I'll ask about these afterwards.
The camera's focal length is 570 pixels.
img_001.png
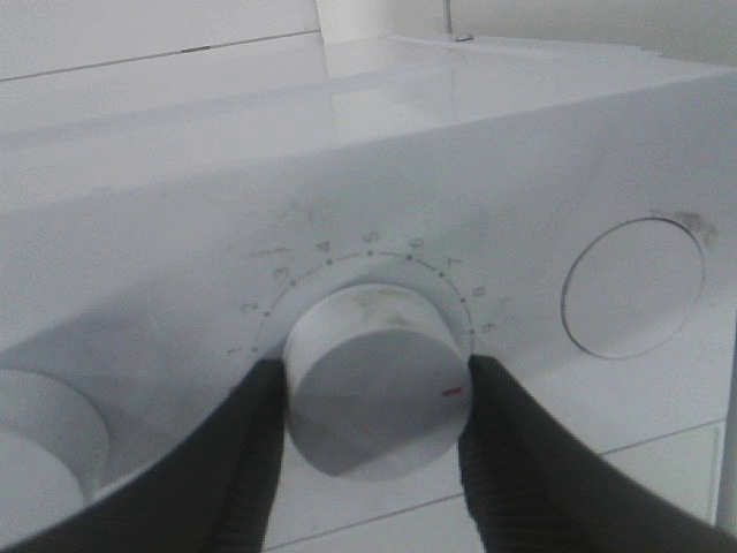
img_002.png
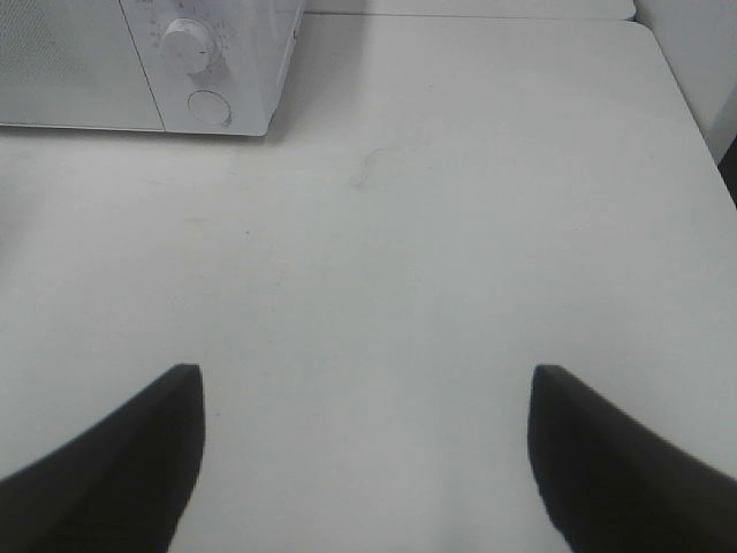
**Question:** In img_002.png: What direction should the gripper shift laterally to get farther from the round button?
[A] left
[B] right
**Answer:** [B]

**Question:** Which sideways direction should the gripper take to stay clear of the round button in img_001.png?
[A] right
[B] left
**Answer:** [B]

